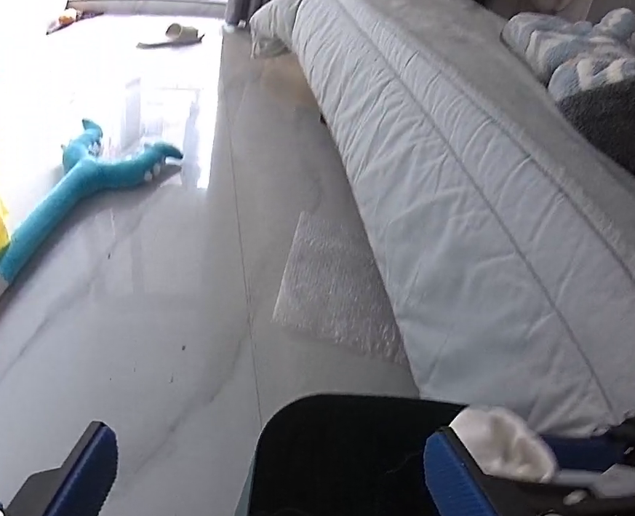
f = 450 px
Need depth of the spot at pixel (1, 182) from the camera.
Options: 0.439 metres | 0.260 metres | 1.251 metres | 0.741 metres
0.741 metres
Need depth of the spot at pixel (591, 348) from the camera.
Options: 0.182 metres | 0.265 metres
0.265 metres
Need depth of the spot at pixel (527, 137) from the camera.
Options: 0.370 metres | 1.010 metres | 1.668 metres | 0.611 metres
0.370 metres
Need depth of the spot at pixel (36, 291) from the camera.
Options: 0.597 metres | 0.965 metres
0.597 metres
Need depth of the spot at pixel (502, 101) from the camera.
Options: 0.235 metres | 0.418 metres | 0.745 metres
0.418 metres
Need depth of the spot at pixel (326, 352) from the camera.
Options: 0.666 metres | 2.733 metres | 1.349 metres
0.666 metres
